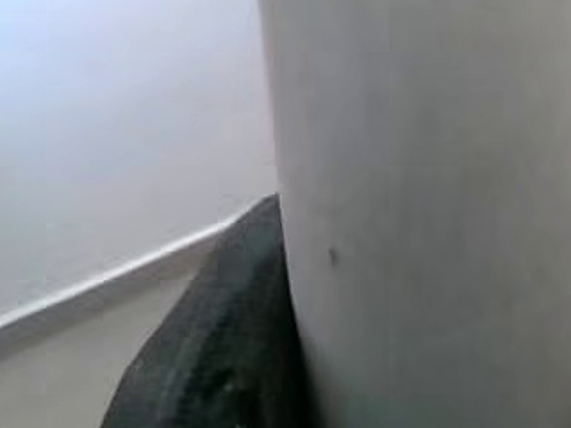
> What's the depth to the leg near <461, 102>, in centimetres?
Close to 5.2 centimetres.
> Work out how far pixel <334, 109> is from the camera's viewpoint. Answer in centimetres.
5.6 centimetres.
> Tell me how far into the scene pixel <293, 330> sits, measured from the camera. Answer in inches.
The camera is 2.8 inches from pixel <293, 330>.
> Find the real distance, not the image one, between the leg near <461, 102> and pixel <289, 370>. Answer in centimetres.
3.3 centimetres or so.
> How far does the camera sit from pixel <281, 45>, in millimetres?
The camera is 59 millimetres from pixel <281, 45>.
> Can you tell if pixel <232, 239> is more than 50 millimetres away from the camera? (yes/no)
yes
